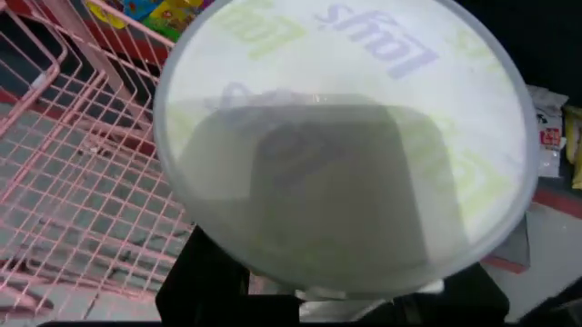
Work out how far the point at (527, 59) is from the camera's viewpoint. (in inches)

Around 28 inches.

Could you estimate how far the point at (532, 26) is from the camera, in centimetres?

65 centimetres from the camera.

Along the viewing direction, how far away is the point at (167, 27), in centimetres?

Approximately 57 centimetres.

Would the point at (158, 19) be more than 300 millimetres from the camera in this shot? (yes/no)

yes

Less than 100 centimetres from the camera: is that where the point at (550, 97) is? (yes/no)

yes

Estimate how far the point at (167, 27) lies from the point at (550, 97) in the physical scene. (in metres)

0.90 metres

